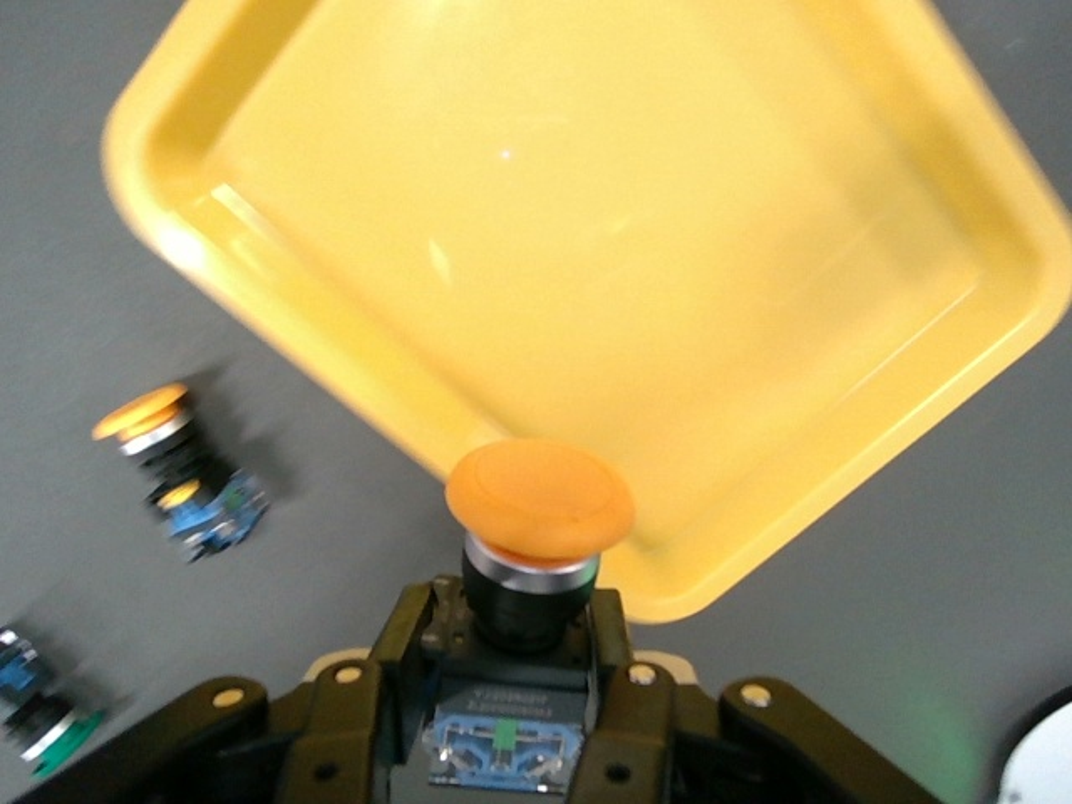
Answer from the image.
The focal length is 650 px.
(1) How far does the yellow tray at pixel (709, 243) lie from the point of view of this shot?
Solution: approximately 29.0 cm
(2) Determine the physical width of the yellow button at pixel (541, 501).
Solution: approximately 3.8 cm
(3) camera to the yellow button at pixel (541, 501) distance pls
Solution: approximately 12.9 cm
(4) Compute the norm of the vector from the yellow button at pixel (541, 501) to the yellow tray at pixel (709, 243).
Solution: approximately 20.0 cm
